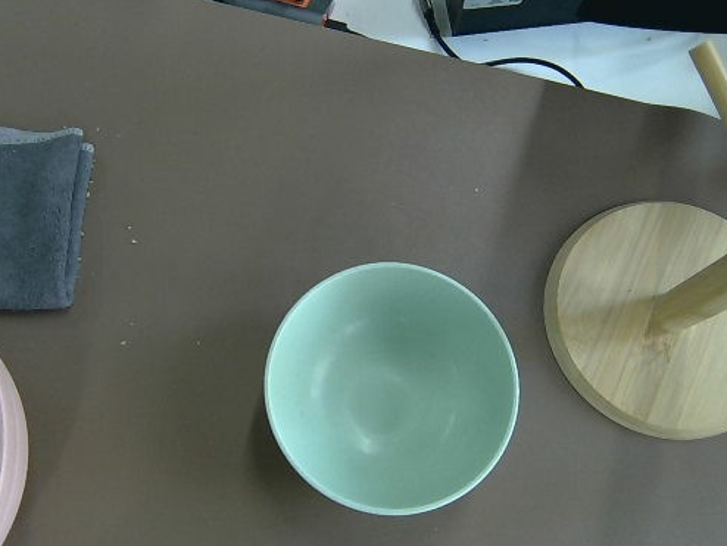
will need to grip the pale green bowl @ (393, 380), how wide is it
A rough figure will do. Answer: It's about 5 inches across.
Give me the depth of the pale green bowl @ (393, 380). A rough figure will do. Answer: It's 16 inches away.
